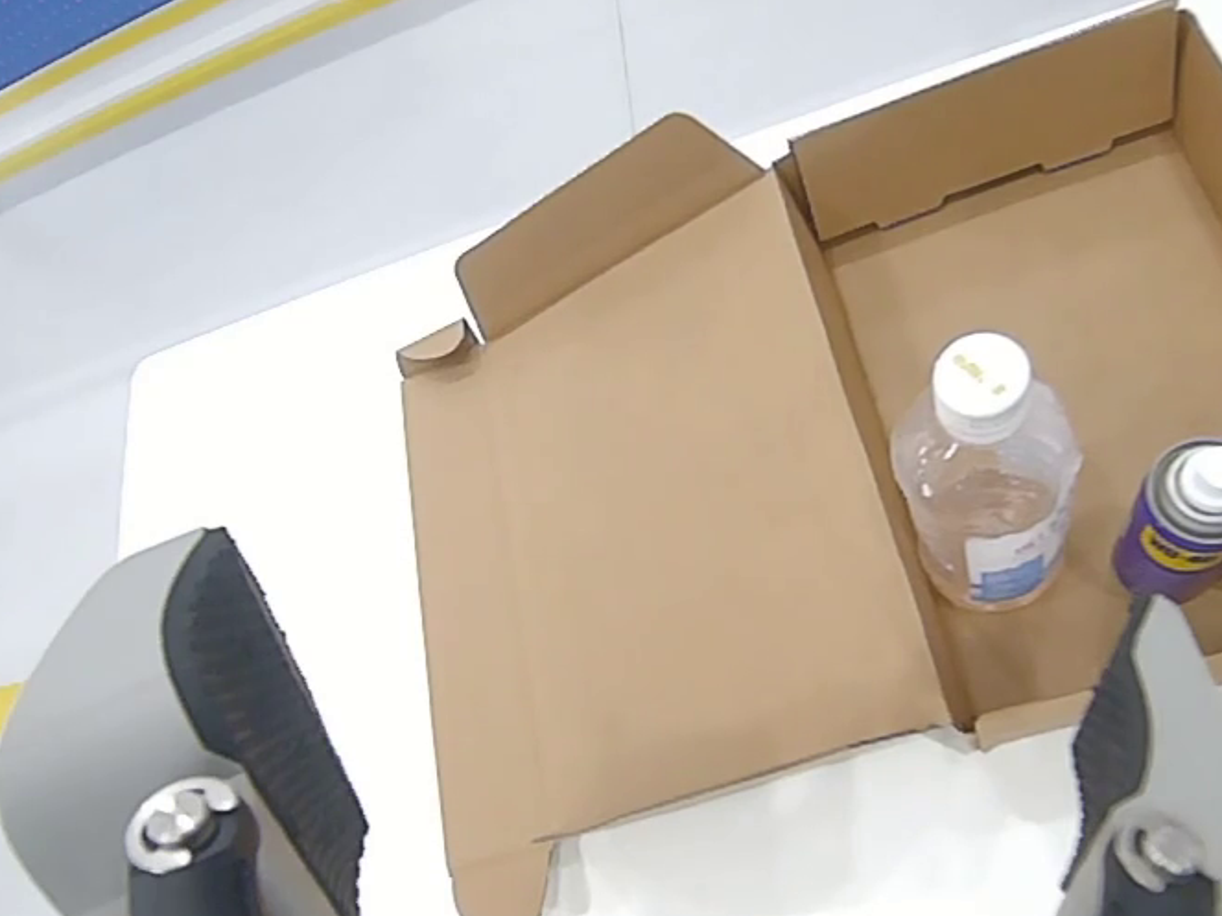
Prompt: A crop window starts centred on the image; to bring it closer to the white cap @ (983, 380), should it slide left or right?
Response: right

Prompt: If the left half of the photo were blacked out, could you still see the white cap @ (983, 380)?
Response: yes

